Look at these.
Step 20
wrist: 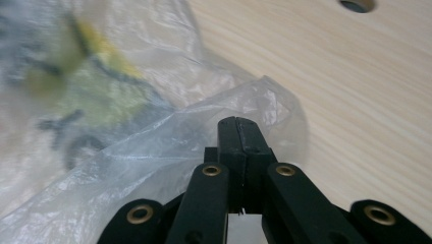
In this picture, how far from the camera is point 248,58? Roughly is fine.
about 236mm
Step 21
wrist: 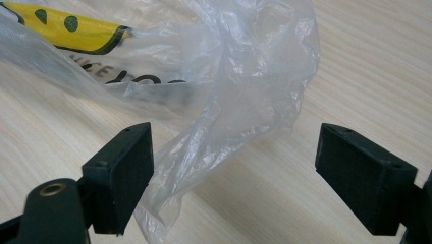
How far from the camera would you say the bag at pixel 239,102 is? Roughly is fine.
about 203mm
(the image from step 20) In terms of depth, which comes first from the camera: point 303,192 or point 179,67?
point 303,192
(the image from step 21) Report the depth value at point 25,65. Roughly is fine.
about 213mm
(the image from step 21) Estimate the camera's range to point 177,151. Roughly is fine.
about 182mm
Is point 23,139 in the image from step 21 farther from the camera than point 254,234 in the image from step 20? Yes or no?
yes
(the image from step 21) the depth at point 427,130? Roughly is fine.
about 192mm
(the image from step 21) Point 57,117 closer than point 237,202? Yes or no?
no
